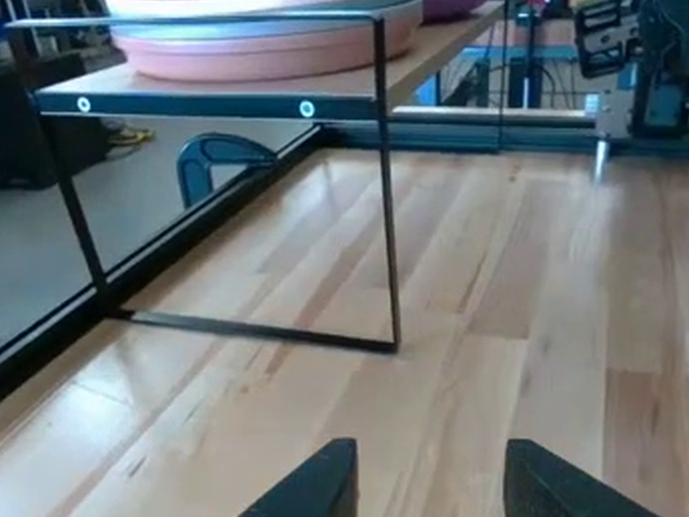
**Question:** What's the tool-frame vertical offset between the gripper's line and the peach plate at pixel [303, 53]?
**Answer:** Looks like 8.5 centimeters up.

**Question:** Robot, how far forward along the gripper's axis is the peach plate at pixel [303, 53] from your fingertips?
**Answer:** 22.9 centimeters more.

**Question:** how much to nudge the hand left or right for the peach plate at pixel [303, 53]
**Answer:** About 4.6 centimeters left.

